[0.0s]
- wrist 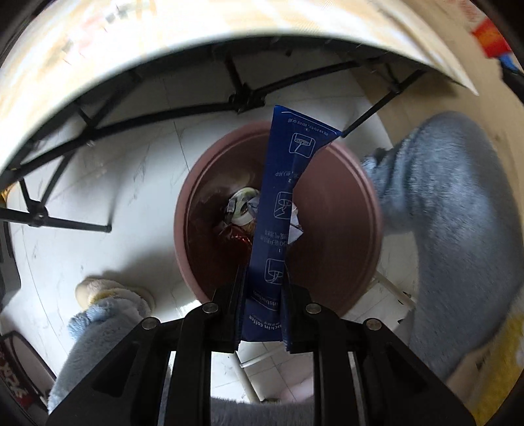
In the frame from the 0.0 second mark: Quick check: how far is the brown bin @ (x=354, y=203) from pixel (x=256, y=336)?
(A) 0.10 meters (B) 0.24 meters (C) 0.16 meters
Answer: (B) 0.24 meters
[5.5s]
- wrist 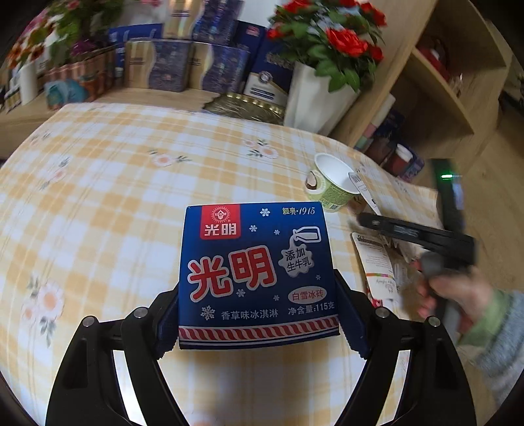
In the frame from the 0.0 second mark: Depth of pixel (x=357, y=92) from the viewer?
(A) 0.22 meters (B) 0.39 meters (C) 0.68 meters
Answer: (C) 0.68 meters
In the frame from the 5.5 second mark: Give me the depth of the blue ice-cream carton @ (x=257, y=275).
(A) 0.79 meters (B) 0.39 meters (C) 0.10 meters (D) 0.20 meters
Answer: (C) 0.10 meters
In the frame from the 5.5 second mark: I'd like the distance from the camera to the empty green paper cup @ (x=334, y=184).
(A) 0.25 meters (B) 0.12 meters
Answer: (A) 0.25 meters
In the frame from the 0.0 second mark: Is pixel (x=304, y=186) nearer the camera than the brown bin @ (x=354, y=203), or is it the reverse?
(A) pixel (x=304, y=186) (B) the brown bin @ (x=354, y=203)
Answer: (B) the brown bin @ (x=354, y=203)
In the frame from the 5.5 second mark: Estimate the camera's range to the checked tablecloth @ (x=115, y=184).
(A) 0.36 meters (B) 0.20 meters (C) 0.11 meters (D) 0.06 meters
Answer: (B) 0.20 meters
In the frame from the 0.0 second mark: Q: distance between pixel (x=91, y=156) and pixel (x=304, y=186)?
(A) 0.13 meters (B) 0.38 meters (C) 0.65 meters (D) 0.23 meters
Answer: (C) 0.65 meters
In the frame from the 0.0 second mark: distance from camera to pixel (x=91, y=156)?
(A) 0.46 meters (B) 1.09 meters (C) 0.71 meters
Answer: (A) 0.46 meters
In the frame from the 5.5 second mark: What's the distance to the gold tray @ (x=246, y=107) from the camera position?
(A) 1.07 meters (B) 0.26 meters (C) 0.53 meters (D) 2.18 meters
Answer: (C) 0.53 meters
